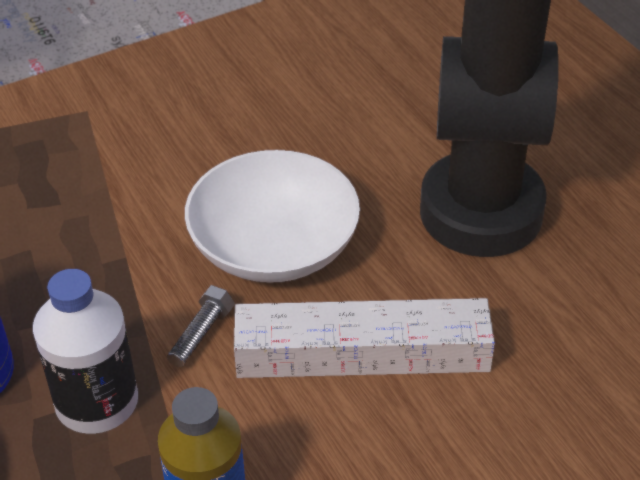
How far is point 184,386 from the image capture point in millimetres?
952

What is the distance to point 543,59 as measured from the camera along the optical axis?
94.1 cm

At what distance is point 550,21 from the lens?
50.52 inches

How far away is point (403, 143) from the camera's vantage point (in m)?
1.150

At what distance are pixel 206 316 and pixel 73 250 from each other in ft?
0.510

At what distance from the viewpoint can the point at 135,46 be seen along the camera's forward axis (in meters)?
1.260

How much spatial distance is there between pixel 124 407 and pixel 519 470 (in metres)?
0.300

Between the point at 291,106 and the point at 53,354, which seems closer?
the point at 53,354

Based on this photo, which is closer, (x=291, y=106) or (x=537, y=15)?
(x=537, y=15)

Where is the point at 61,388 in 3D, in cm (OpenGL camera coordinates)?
(-18.9, -10.9, -88.6)

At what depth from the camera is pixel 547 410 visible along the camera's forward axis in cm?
93.2

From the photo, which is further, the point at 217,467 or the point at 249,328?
the point at 249,328

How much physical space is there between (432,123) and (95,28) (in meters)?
1.550

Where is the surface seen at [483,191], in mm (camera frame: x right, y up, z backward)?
(137, 41, -1017)

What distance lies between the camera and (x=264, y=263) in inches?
40.85

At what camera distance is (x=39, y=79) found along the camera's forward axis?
1.224 metres

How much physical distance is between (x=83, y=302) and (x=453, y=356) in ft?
0.951
